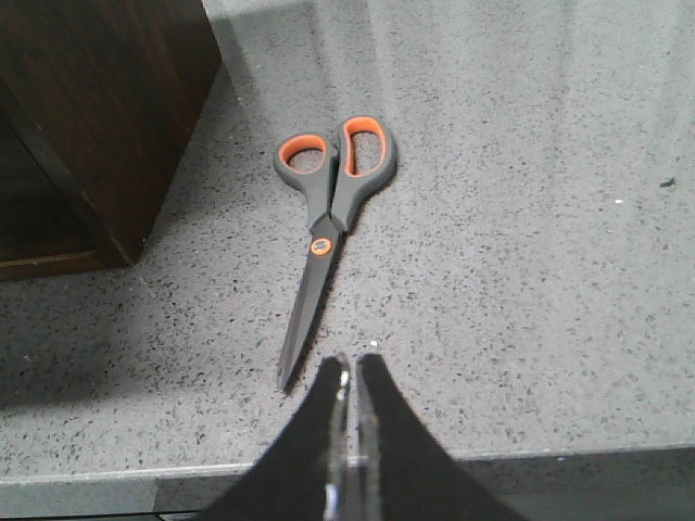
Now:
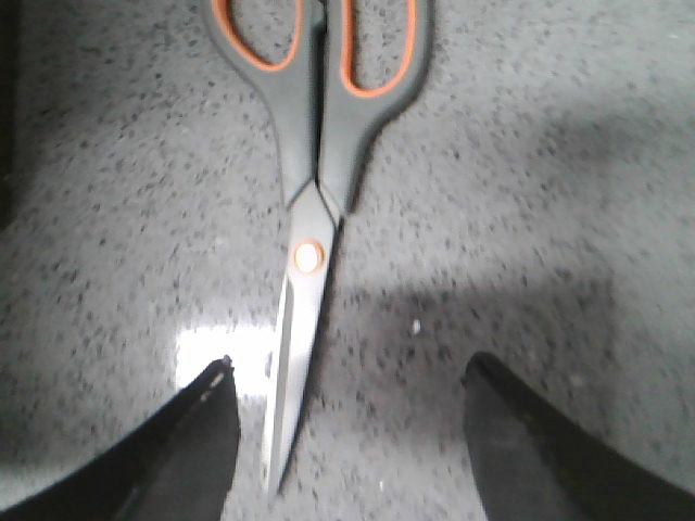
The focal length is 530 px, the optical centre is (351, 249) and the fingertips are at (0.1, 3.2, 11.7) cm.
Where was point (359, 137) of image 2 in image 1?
[356, 193]
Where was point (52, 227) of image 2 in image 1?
[163, 262]
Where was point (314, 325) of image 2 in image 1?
[323, 280]
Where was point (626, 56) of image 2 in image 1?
[505, 157]
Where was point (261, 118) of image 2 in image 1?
[300, 202]
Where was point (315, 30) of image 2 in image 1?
[333, 159]
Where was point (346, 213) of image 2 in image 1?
[347, 230]
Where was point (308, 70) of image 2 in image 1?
[328, 170]
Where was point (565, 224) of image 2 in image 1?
[483, 225]
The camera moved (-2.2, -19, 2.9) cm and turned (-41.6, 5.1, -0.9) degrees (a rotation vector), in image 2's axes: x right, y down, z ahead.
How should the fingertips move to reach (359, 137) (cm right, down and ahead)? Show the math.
In image 1: (356, 193)
Lens distortion: small
With the camera's turn undone = (356, 193) rotated by (41.6, -5.1, 0.9) degrees = (303, -334)
Parallax in y = -334 - 137 = -471 px
Pixels from centre = -334 - 249 = -583 px
Depth = (focal length × move down - pixels from centre × move ahead) / parallax = (530 × (-19) - (-583) × 2.9) / (-471) = (-10070 - (-1690.7)) / (-471) = -8379.3 / (-471) = 17.8 cm
Right of the camera = (x - centre x) × depth / focal length = (359 - 351) × 17.8 / 530 = 0.3 cm
Down from the camera = (y - centre y) × depth / focal length = (137 - 249) × 17.8 / 530 = -3.8 cm
From the fingertips = (right, down, depth) - fingertips = (0.3, -3.8, 17.8) - (0.1, 3.2, 11.7) = (0.2, -7.0, 6.1) cm
Is that point where the fingertips would close? no
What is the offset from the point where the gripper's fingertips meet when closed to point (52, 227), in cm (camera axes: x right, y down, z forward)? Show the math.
In image 1: (163, 262)
Lens distortion: small
With the camera's turn undone = (163, 262) rotated by (41.6, -5.1, 0.9) degrees = (38, -215)
Parallax in y = -215 - 227 = -442 px
Pixels from centre = -215 - 249 = -464 px
Depth = (focal length × move down - pixels from centre × move ahead) / parallax = (530 × (-19) - (-464) × 2.9) / (-442) = (-10070 - (-1345.6)) / (-442) = -8724.4 / (-442) = 19.7 cm
Right of the camera ≈ -10.9 cm
Down from the camera ≈ -0.8 cm
From the fingertips = (right, down, depth) - fingertips = (-10.9, -0.8, 19.7) - (0.1, 3.2, 11.7) = (-11.0, -4.0, 8.0) cm
Is that point where the fingertips would close? no
